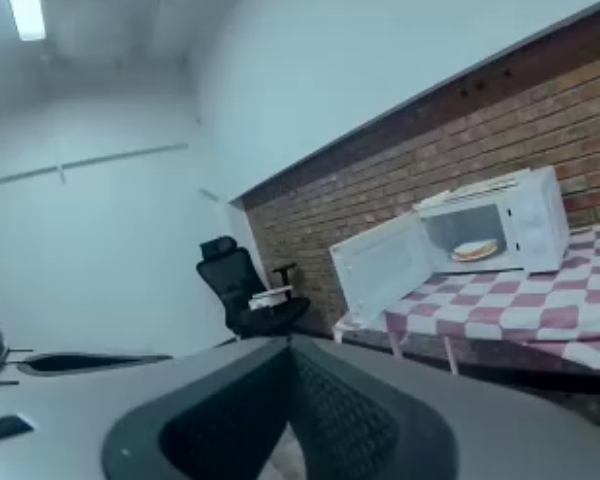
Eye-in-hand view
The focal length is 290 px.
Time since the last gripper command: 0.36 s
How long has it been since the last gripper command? It has been 0.36 s since the last gripper command.
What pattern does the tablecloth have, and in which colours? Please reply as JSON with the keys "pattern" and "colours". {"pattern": "checkered", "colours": ["pink", "white"]}
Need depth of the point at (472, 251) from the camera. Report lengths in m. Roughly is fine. 0.9 metres
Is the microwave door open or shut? The microwave door is open.
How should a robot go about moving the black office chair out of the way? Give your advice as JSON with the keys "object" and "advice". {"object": "black office chair", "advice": "Push it slowly and steadily by the backrest or armrest, and first remove or steady the white item resting on it so it doesn't fall."}
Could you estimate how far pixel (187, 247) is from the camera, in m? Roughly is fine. 2.7 metres
